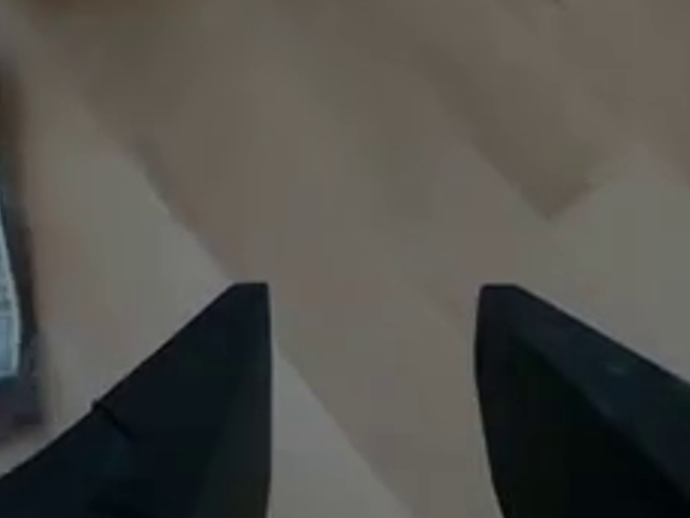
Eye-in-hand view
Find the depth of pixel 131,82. Roughly 29.8 cm.
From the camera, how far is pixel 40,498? The camera is 6.1 cm from pixel 40,498.
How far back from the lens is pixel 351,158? I'd estimate 29.8 cm.
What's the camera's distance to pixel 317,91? It's roughly 30.4 cm from the lens.
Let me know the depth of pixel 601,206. Somewhere near 30.2 cm.
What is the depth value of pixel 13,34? About 29.9 cm.
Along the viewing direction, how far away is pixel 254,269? About 28.4 cm from the camera.
